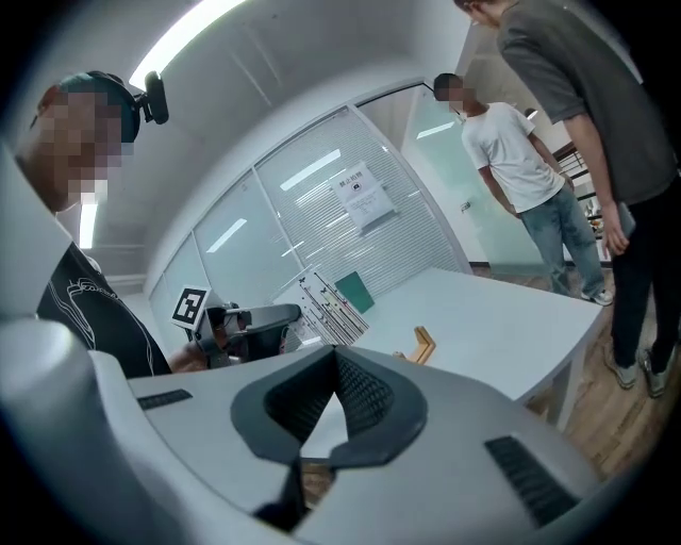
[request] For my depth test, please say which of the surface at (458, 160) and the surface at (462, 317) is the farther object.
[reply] the surface at (458, 160)
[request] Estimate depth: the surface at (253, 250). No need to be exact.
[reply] 5 ft
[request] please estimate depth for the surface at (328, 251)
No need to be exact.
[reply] 4 ft
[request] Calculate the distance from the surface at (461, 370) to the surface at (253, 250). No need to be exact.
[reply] 5 ft
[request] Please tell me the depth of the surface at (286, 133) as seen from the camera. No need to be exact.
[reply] 4 ft
